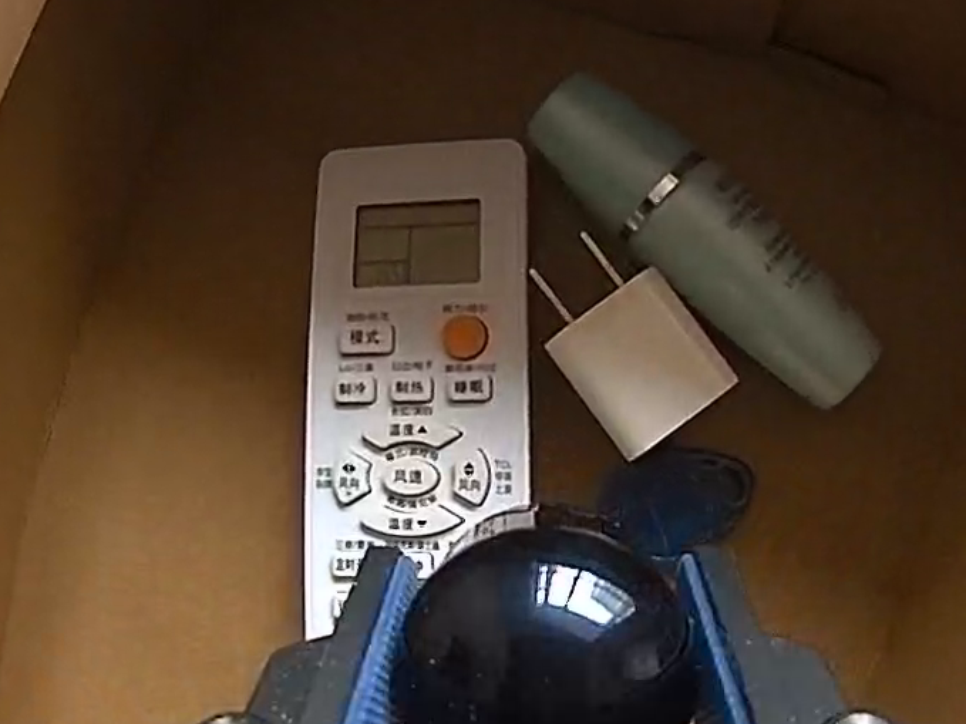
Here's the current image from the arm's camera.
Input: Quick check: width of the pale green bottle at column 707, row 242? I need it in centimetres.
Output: I'd say 2.4cm.
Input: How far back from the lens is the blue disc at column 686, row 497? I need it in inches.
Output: 7.4in.
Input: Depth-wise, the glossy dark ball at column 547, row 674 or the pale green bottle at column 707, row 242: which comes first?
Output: I'd say the glossy dark ball.
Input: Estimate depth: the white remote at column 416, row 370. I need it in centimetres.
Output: Close to 18.0cm.
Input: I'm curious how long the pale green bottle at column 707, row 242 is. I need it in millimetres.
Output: About 88mm.
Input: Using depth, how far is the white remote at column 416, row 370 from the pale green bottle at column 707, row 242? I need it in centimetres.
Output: Around 6.5cm, point to point.
